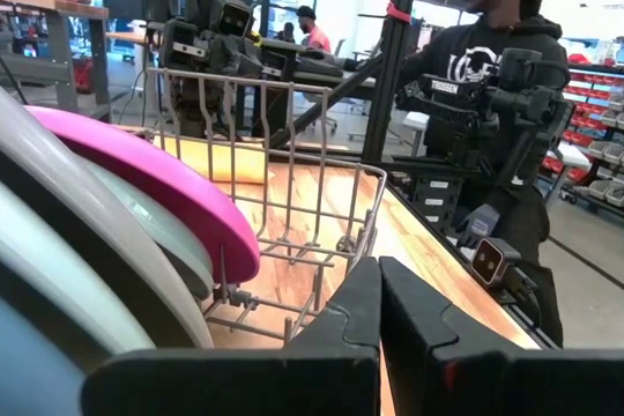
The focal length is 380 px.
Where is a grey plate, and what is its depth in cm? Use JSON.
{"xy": [20, 150], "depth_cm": 6.8}
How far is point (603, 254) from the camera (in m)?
2.880
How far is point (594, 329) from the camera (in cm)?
194.3
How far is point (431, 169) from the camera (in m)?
0.915
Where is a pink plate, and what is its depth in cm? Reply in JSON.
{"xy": [114, 149], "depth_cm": 18.0}
